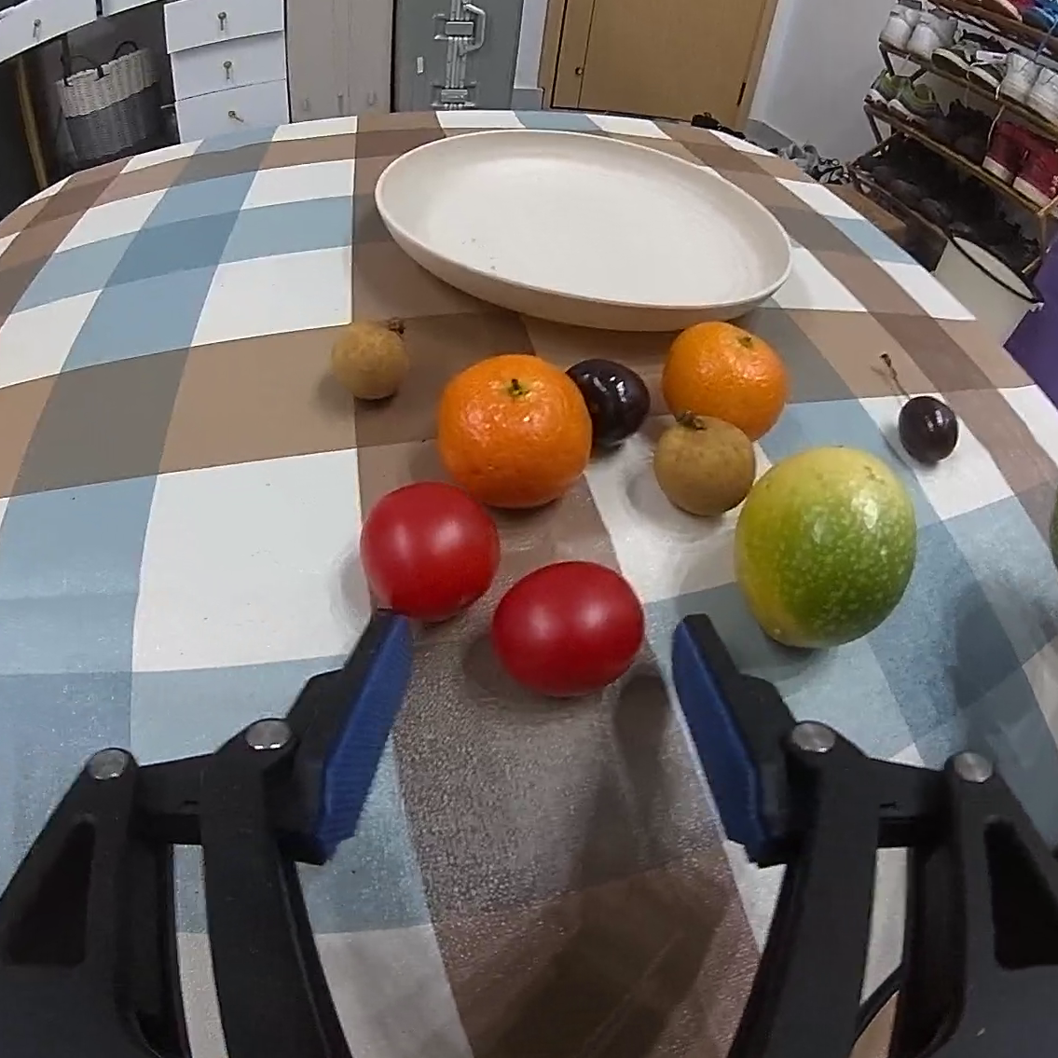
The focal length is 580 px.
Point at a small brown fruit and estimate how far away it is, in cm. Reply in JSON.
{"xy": [704, 456], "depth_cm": 15.7}
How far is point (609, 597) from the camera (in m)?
0.12
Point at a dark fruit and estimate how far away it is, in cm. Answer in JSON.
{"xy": [615, 396], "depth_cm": 17.0}
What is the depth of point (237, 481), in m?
0.17
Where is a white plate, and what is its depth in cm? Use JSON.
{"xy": [574, 228], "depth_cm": 28.9}
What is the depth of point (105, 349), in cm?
19.7
